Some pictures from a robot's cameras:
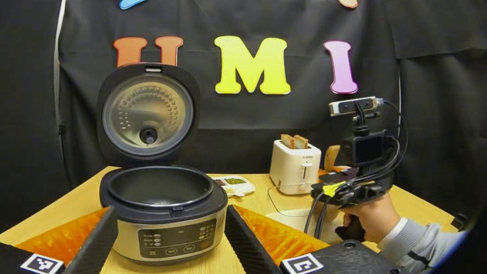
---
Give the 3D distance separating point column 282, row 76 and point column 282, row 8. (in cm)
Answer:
I get 36.3cm.
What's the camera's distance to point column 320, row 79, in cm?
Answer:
Close to 96.8cm.
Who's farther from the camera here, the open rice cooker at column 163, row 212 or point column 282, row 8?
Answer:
point column 282, row 8
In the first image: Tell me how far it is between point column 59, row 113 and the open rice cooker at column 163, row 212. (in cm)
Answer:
About 84.6cm apart.
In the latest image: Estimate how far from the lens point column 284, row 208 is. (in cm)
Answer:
That's 57.6cm.
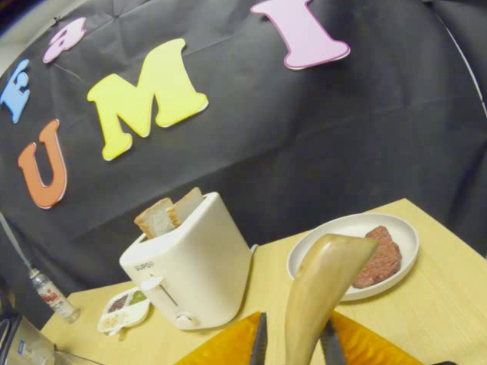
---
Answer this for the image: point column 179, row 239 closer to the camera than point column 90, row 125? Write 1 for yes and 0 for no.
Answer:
1
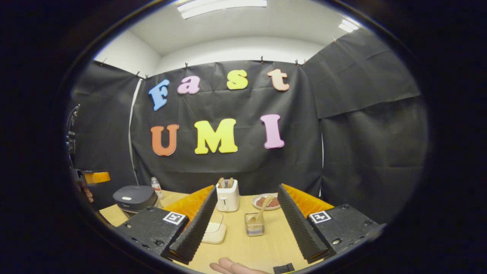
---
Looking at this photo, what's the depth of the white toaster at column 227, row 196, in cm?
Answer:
57.6cm from the camera.
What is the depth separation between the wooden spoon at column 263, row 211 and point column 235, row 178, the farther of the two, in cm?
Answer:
It's 52.3cm farther away.
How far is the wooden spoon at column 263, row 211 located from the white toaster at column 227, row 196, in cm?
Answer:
It comes to 23.1cm.
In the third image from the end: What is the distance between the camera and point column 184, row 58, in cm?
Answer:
Roughly 84.6cm from the viewpoint.
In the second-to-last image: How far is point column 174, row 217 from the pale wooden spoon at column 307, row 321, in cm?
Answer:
~28.4cm
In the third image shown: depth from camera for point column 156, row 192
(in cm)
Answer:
I'd say 60.4cm.
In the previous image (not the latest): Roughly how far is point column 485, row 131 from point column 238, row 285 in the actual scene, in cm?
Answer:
80.2cm or so.
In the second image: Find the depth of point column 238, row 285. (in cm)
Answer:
Close to 33.8cm.
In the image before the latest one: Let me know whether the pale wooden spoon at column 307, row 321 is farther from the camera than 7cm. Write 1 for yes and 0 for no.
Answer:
1
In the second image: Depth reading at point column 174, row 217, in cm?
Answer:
Maybe 34.2cm.
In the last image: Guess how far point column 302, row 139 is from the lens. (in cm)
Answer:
Around 96.8cm.
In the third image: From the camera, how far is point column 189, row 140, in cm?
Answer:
95.5cm, roughly.
